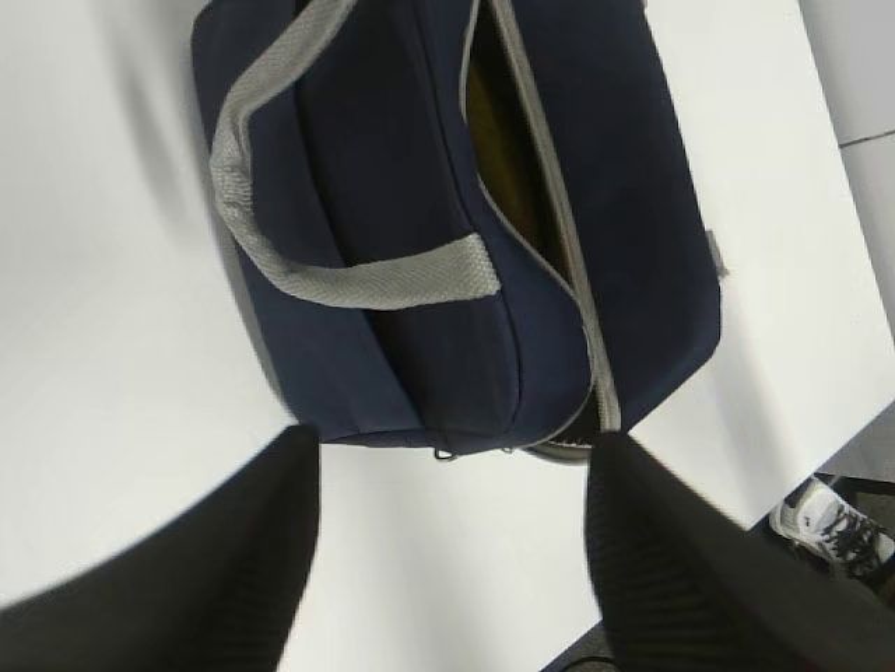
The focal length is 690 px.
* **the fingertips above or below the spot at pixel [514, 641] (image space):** Above.
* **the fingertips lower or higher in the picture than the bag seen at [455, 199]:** Lower.
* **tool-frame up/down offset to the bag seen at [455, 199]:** Up by 0.03 meters.
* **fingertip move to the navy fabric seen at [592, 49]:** Right by 0.05 meters, up by 0.07 meters, forward by 0.18 meters.
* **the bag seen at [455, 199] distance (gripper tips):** 0.13 meters.
